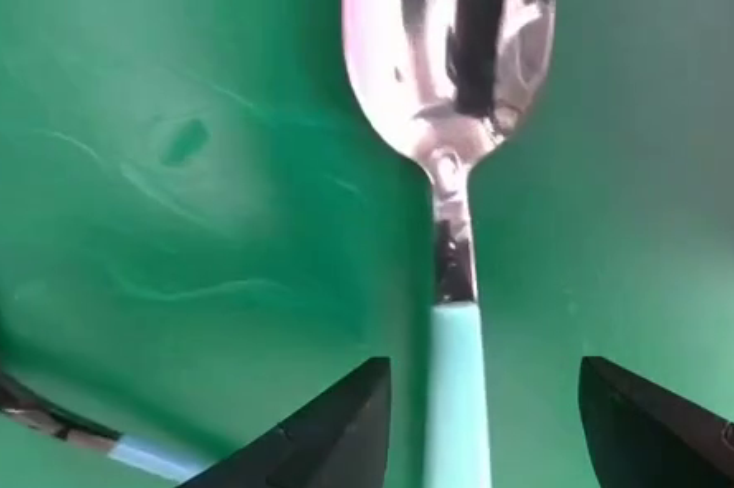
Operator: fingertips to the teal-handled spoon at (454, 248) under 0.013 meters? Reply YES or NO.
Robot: NO.
